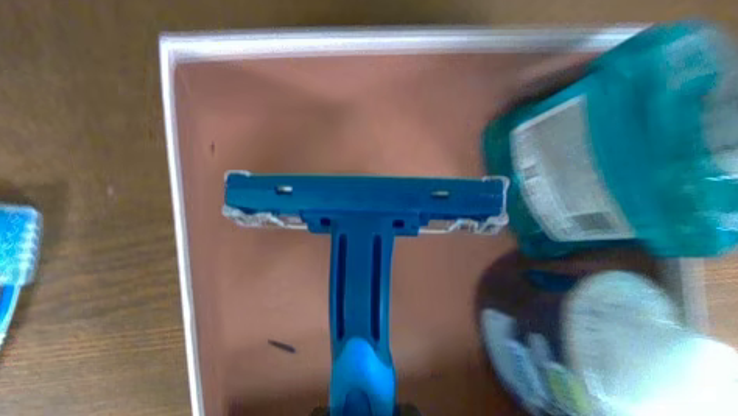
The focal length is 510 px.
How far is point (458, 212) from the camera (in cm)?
9.0
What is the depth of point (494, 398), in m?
0.282
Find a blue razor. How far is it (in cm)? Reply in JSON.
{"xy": [361, 209], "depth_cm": 8.9}
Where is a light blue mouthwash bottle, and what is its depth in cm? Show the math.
Pixel: (645, 156)
Edge pixels: (674, 24), (674, 256)
Size in pixels = 256 - 24 = 232 px
True size ~ 7.5 cm
Distance = focal length * true size / size in pixels = 510 * 7.5 / 232 = 16.5 cm
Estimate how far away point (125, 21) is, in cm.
24.9
